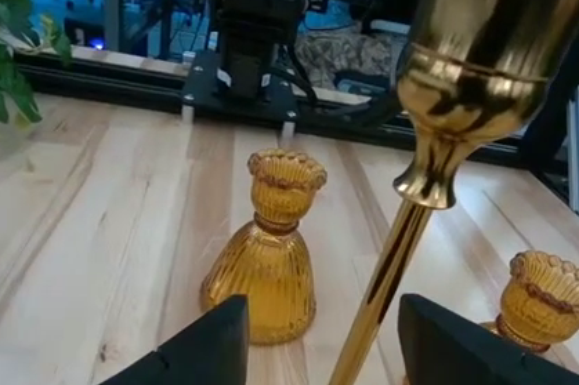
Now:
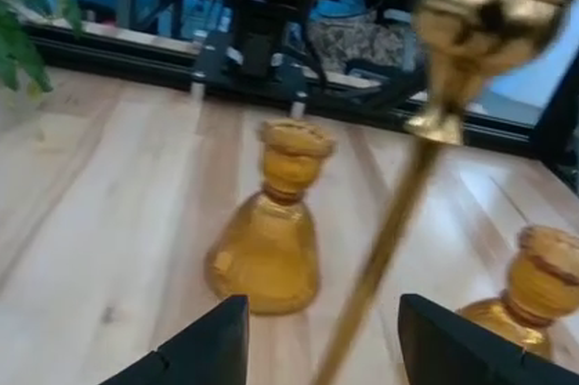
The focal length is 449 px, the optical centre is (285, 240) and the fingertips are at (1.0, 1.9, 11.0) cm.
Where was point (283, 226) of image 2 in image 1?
[277, 256]
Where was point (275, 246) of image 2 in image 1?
[269, 276]
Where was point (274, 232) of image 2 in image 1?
[267, 262]
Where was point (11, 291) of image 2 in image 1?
[4, 332]
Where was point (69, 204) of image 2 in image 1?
[61, 238]
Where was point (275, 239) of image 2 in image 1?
[269, 269]
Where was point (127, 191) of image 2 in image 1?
[119, 221]
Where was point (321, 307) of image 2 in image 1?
[317, 334]
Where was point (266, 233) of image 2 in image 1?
[259, 264]
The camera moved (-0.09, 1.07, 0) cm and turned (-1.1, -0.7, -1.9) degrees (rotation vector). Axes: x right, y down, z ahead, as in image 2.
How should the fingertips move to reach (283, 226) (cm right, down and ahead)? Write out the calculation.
Same point in image 1: (277, 256)
Lens distortion: small
Corrected for the turn = (277, 256) rotated by (1.1, 0.7, 1.9) degrees = (282, 247)
Disparity in y = 247 - 226 = 21 px
Pixels from centre = 247 - 240 = 7 px
Depth = (focal length * move down - pixels from centre * move ahead) / disparity = (449 * 1.07 - 7 * 0) / 21 = (480.43 - 0) / 21 = 480.43 / 21 = 22.9 cm
Right of the camera = (x - centre x) * depth / focal length = (283 - 285) * 22.9 / 449 = -0.1 cm
Down from the camera = (y - centre y) * depth / focal length = (226 - 240) * 22.9 / 449 = -0.7 cm
Offset = (right, down, depth) - fingertips = (-0.1, -0.7, 22.9) - (1.0, 1.9, 11.0) = (-1.1, -2.6, 11.9) cm
Between the fingers? no
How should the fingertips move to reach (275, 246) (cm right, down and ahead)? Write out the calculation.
Same point in image 1: (269, 276)
Lens distortion: small
Corrected for the turn = (269, 276) rotated by (1.1, 0.7, 1.9) degrees = (273, 267)
Disparity in y = 267 - 246 = 21 px
Pixels from centre = 267 - 240 = 27 px
Depth = (focal length * move down - pixels from centre * move ahead) / disparity = (449 * 1.07 - 27 * 0) / 21 = (480.43 - 0) / 21 = 480.43 / 21 = 22.9 cm
Right of the camera = (x - centre x) * depth / focal length = (275 - 285) * 22.9 / 449 = -0.5 cm
Down from the camera = (y - centre y) * depth / focal length = (246 - 240) * 22.9 / 449 = 0.3 cm
Offset = (right, down, depth) - fingertips = (-0.5, 0.3, 22.9) - (1.0, 1.9, 11.0) = (-1.5, -1.6, 11.9) cm
Between the fingers? no
